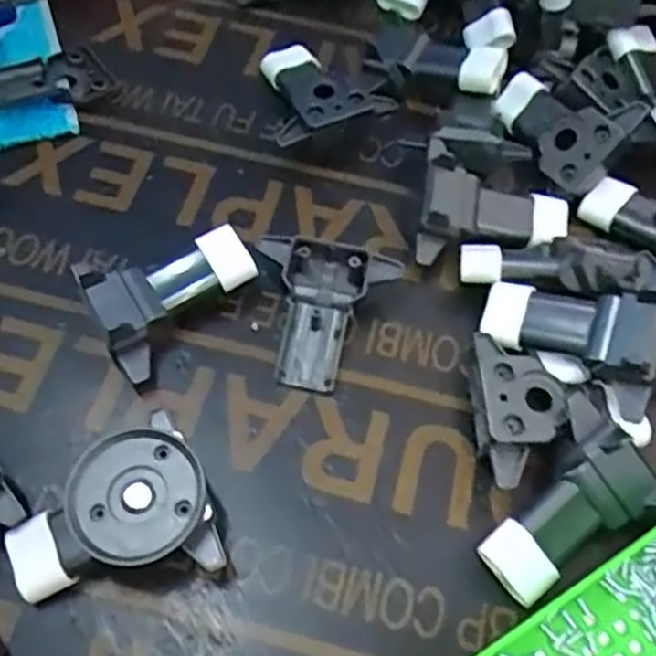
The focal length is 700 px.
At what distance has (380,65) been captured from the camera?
34.0cm

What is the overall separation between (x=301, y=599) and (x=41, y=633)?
0.08 meters

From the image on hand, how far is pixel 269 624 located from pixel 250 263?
13.1cm

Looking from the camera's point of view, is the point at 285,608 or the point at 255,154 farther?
the point at 255,154

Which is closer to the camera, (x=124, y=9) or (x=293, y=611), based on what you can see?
(x=293, y=611)

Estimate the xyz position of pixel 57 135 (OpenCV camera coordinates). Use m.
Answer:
(-0.125, -0.088, 0.322)

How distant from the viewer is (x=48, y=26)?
37.4cm

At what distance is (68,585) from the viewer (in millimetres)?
225

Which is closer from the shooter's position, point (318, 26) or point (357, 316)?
point (357, 316)

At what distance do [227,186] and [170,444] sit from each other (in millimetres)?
135

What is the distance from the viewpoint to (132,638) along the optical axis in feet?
0.74

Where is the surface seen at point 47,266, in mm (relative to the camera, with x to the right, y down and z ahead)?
(-116, -26, 290)

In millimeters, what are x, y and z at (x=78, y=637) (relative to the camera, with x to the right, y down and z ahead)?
(-80, 99, 224)

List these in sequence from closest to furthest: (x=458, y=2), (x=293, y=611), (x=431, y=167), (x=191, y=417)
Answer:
(x=293, y=611)
(x=191, y=417)
(x=431, y=167)
(x=458, y=2)

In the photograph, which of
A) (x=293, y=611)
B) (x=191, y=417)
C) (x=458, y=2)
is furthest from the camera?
(x=458, y=2)

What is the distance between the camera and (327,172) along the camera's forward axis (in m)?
0.32

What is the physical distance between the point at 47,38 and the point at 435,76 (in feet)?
0.68

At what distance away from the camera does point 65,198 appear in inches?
12.08

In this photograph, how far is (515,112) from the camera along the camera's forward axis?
0.33 metres

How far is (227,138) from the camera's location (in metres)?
0.33

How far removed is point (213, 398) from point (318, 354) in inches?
1.73

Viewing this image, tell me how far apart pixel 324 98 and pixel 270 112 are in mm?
34

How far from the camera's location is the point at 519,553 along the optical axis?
232 mm
